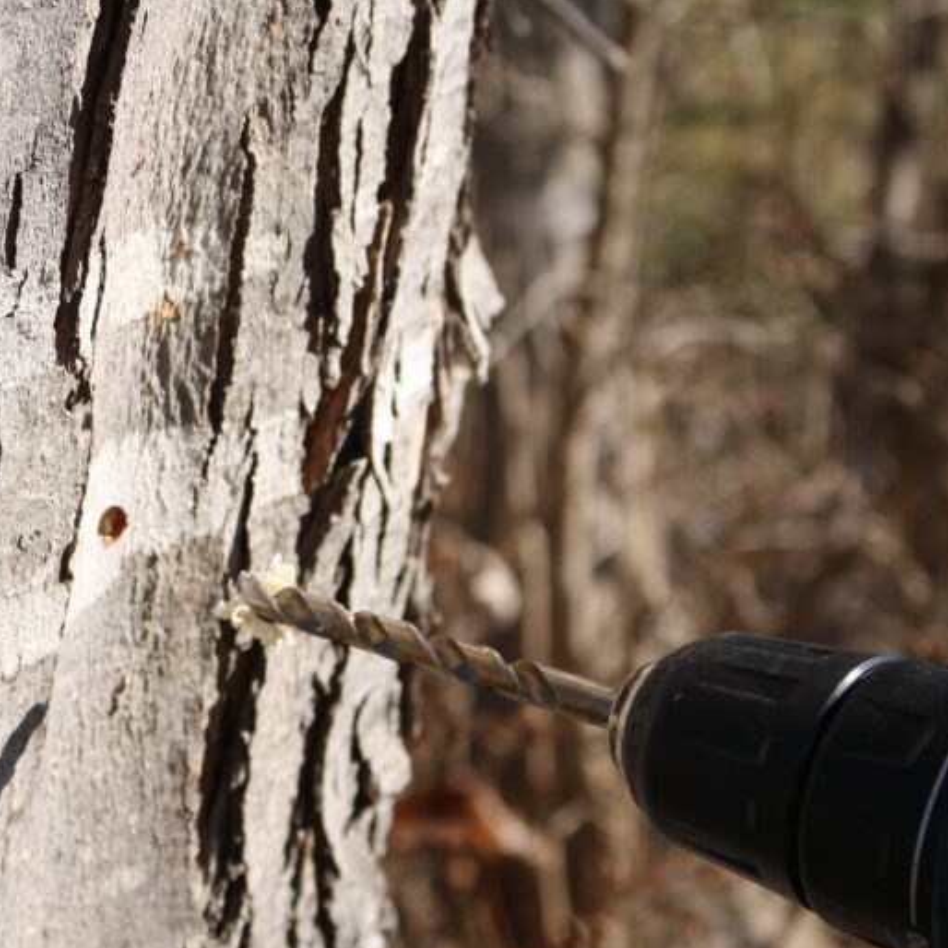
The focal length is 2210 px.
[request] What's the depth of the spiral drill bit flute at pixel (x=426, y=650) in this frame? Use a full sentence.
[reply] By my estimate, the spiral drill bit flute at pixel (x=426, y=650) is 44.7 cm from the camera.
[request] What distance separates the spot at pixel (x=154, y=840) from the camera? Use a full sentence.
[reply] The distance between the lens and the spot at pixel (x=154, y=840) is 47.3 cm.
[request] How far off is the spot at pixel (x=154, y=840) from the spiral drill bit flute at pixel (x=426, y=650)? Use a full sentence.
[reply] The direct distance between the spiral drill bit flute at pixel (x=426, y=650) and the spot at pixel (x=154, y=840) works out to 7.4 cm.
[request] Distance between the spot at pixel (x=355, y=821) and the spot at pixel (x=159, y=937) please
Use a full sentence.
[reply] The Euclidean distance from the spot at pixel (x=355, y=821) to the spot at pixel (x=159, y=937) measures 6.5 cm.
[request] Check which of the spot at pixel (x=355, y=821) and the spot at pixel (x=314, y=260) is farther from the camera. Use a full sentence.
[reply] Seen from the camera, of the spot at pixel (x=355, y=821) and the spot at pixel (x=314, y=260) the further one is the spot at pixel (x=355, y=821).
[request] So is the spot at pixel (x=159, y=937) further from the camera than 89 cm, would you say? (yes/no)
[reply] No
